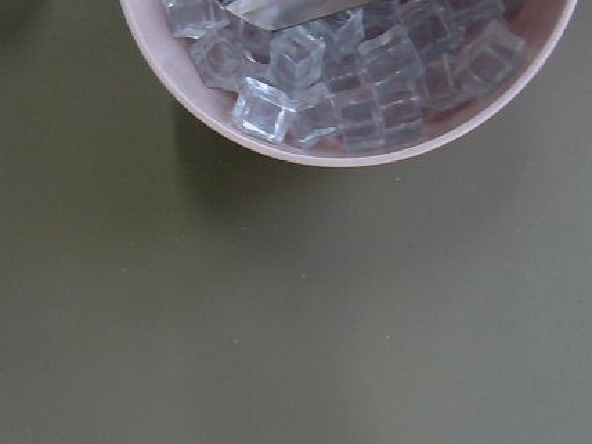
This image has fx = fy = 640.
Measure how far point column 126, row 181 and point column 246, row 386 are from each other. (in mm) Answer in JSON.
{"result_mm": 138}

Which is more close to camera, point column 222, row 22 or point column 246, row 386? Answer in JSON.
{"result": "point column 222, row 22"}

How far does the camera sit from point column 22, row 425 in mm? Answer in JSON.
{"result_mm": 378}

